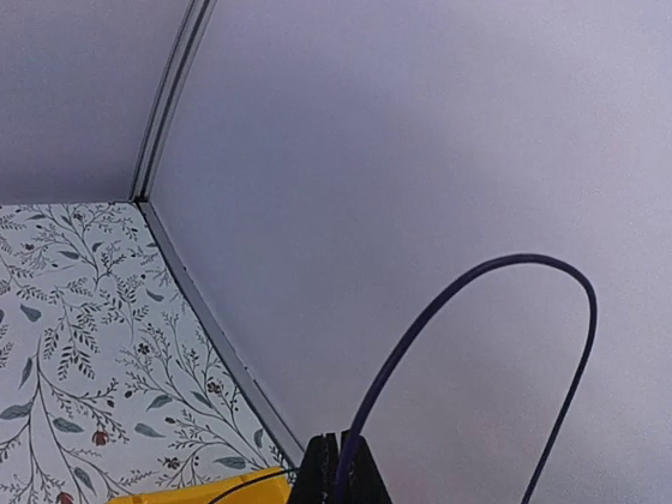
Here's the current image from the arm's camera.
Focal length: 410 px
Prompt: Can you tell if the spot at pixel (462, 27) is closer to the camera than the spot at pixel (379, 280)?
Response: yes

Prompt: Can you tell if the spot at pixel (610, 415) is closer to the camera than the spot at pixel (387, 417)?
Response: yes

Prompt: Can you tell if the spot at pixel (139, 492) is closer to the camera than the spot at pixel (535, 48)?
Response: no

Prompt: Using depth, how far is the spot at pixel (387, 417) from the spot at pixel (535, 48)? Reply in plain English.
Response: Around 13.2in, point to point.

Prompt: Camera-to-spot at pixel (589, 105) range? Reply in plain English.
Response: Maybe 8.9in.

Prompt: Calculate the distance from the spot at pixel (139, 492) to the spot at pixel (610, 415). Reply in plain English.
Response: Straight line: 15.2in.

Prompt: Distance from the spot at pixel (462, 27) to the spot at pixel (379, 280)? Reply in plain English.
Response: Best guess: 8.9in.

